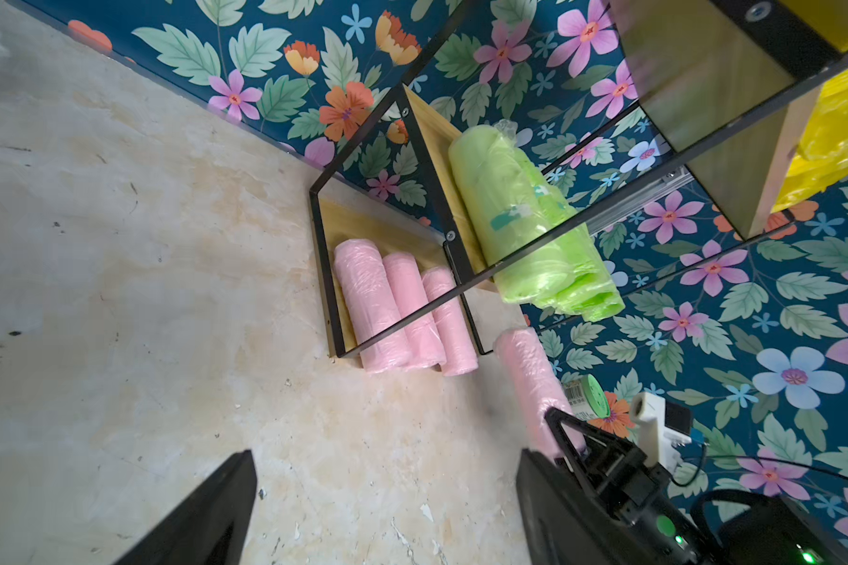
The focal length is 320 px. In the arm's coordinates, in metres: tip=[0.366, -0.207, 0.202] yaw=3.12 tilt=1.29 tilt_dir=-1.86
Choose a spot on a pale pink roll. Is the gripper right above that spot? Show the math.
Pale pink roll: pixel (358, 262)
Spot straight below the gripper: (190, 530)
Offset right in the picture ≈ 0.066 m
Offset up in the picture ≈ 0.221 m
Picture right, in the arm's axes = (cos(yaw), sin(yaw)) = (cos(3.12), sin(3.12)) = (-1.000, 0.022)
Picture up, in the arm's axes = (-sin(yaw), cos(yaw)) = (-0.022, -1.000)
Move = offset right * picture right + offset up * picture up = 0.066 * (-1.000, 0.022) + 0.221 * (-0.022, -1.000) = (-0.071, -0.220) m
New position = tip + move = (0.366, -0.207) + (-0.071, -0.220) = (0.295, -0.427) m
Length of the move = sqrt((-0.071)^2 + (-0.220)^2) = 0.231 m
Lined up (within 0.02 m)? 0.231 >= 0.02, so no
